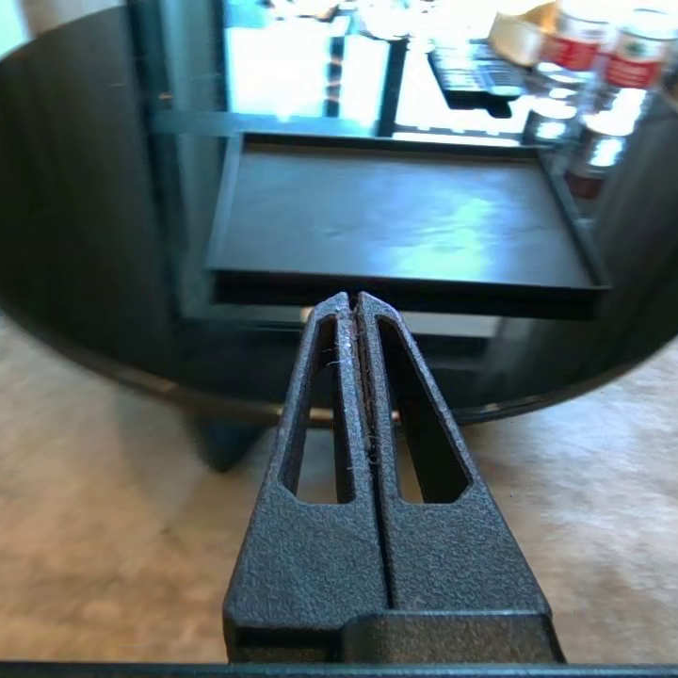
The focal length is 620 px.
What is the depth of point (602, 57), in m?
0.740
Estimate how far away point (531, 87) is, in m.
0.804
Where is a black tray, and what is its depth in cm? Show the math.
Position in the image: (427, 224)
Edges: (216, 216), (587, 233)
Span in pixels = √((587 − 216)² + (233 − 216)²) = 371 px
Real span ≈ 36.7 cm
Depth = focal length × real span / span in pixels = 620 × 36.7 / 371 = 61.3 cm
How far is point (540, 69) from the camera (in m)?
0.779
